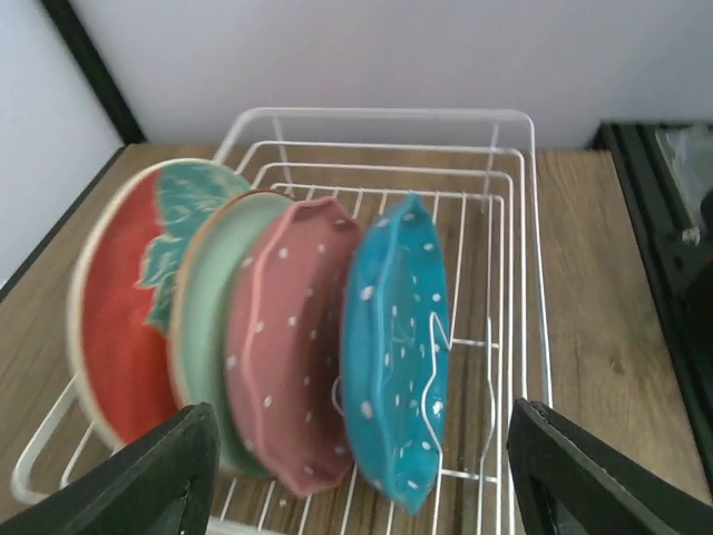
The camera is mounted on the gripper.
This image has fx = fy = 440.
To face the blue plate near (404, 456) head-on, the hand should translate 0.03 meters to the right and 0.17 meters down.
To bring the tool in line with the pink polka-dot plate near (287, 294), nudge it left.
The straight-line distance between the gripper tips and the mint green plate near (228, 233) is 0.20 meters.
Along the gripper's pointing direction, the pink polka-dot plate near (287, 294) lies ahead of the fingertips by 0.17 meters.
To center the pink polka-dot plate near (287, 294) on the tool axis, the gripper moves 0.05 meters to the left and 0.06 meters down.
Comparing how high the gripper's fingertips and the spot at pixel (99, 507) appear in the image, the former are higher.
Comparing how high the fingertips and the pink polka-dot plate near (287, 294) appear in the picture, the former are lower.
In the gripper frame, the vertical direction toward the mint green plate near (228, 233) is down.
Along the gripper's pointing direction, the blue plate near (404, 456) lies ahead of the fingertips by 0.15 meters.
